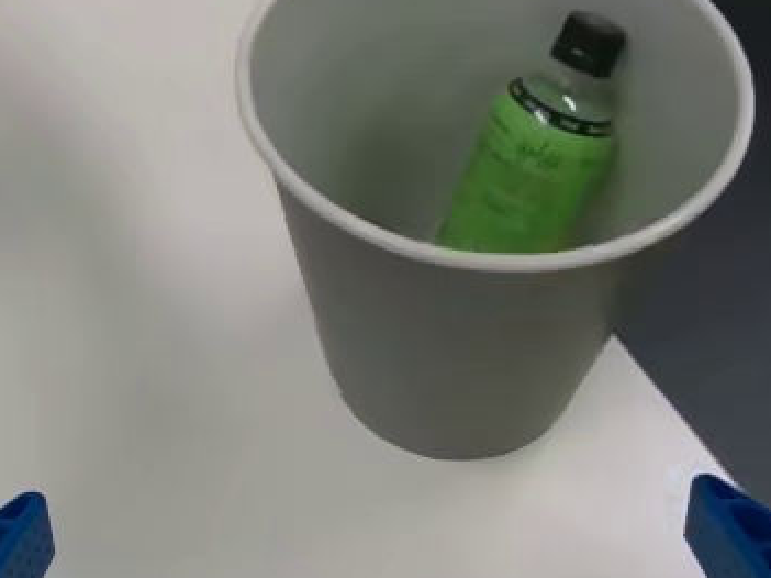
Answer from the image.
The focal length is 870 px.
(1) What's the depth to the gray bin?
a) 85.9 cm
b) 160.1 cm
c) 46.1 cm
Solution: c
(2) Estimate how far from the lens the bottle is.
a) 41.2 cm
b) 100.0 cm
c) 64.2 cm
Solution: a
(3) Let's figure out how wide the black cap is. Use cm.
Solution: 2.8 cm
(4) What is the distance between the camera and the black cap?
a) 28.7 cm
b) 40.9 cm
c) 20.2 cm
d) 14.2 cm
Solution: b
